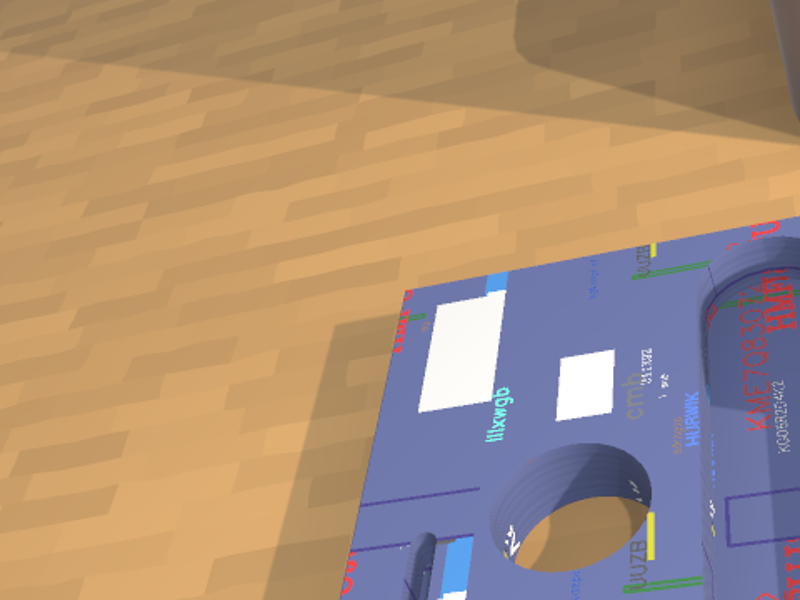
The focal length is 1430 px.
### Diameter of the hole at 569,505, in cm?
about 3.8 cm

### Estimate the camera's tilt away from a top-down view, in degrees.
about 55 deg

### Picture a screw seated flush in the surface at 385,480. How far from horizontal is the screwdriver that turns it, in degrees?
about 90 deg

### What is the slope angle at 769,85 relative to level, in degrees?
about 0 deg

